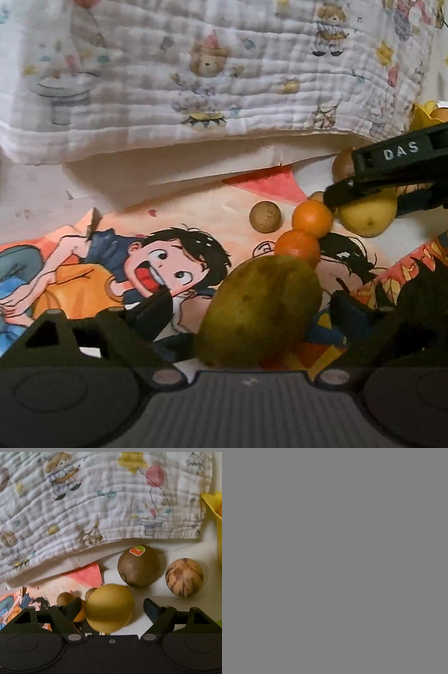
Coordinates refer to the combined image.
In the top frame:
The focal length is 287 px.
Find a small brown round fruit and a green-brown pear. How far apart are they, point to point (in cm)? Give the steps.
Small brown round fruit: at (265, 216), depth ≈ 23.7 cm
Green-brown pear: at (260, 310), depth ≈ 11.4 cm
Offset across the image ≈ 4.2 cm
Depth offset = 23.7 - 11.4 = 12.3 cm
Distance = √(offset across the image² + depth offset²) = √(4.2² + 12.3²) = 13.0 cm
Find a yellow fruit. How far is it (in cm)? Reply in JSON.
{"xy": [366, 217], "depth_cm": 22.3}
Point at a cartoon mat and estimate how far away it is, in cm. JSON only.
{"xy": [94, 265], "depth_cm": 19.5}
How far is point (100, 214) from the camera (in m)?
0.231
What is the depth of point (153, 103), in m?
0.166
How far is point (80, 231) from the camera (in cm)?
21.9
